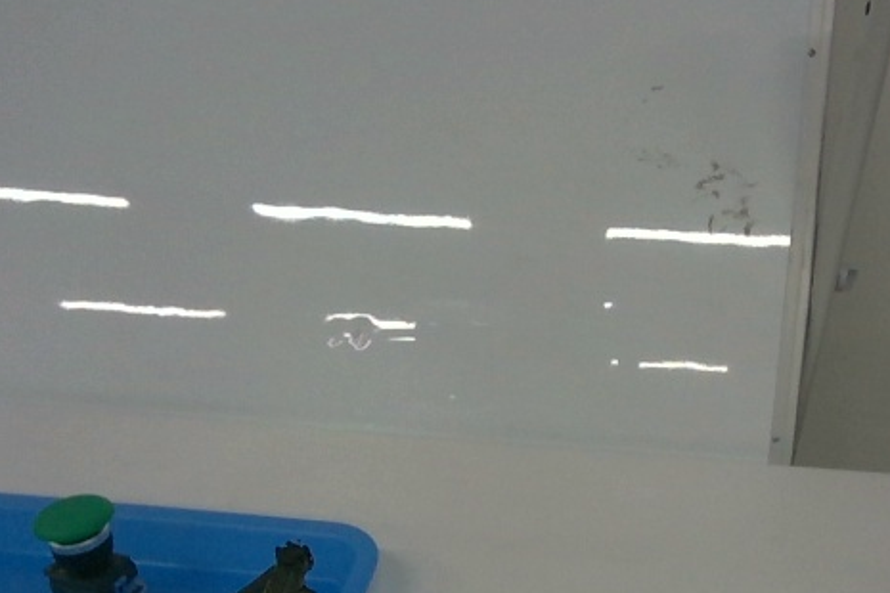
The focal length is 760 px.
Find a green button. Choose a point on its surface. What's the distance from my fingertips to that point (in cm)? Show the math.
Where the fingertips would meet: pixel (623, 583), depth ≈ 10.1 cm
Green button: pixel (77, 517), depth ≈ 40.5 cm
Forward = object depth - fingertip depth = 40.5 - 10.1 = 30.4 cm
Right of the fingertips ≈ -26.5 cm
Down from the fingertips ≈ 3.4 cm
Total distance = sqrt(forward^2 + right^2 + down^2) = sqrt(30.4^2 + (-26.5)^2 + 3.4^2) = 40.5 cm
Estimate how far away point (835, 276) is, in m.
0.623
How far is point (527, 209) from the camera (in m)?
0.634
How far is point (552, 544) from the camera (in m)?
0.531
